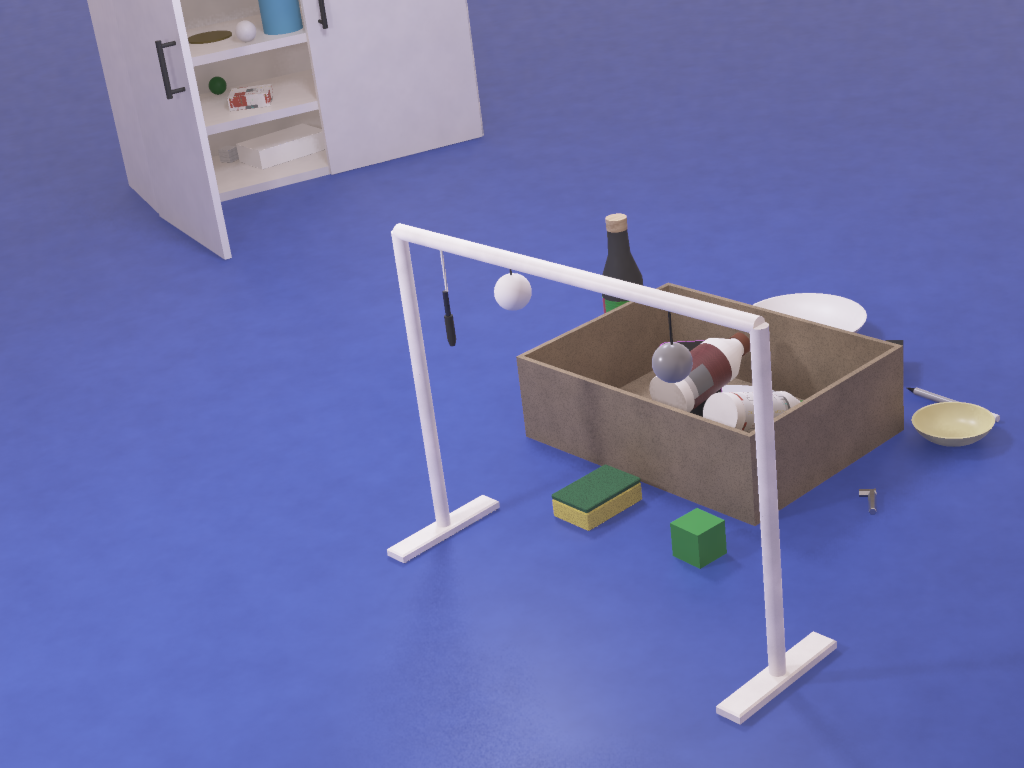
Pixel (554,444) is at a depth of 214 centimeters.
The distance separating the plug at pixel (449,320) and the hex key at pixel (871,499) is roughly 55 centimeters.
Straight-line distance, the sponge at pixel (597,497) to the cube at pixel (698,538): 17 centimeters.
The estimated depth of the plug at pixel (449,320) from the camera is 179 centimeters.
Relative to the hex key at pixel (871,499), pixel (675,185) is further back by 115 centimeters.
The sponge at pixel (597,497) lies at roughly 194 centimeters from the camera.
